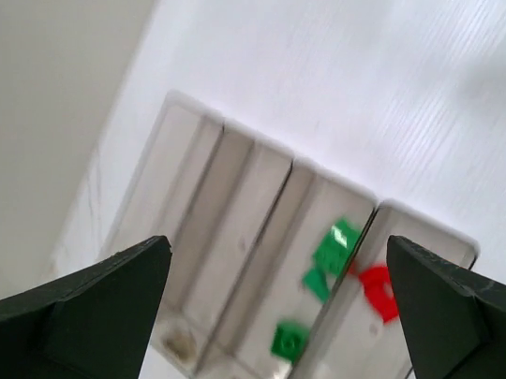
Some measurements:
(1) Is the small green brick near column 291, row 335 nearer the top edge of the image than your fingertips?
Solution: no
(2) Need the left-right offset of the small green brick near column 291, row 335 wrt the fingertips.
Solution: 0.8 centimeters right
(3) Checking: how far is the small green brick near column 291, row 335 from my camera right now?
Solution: ~34.4 centimeters
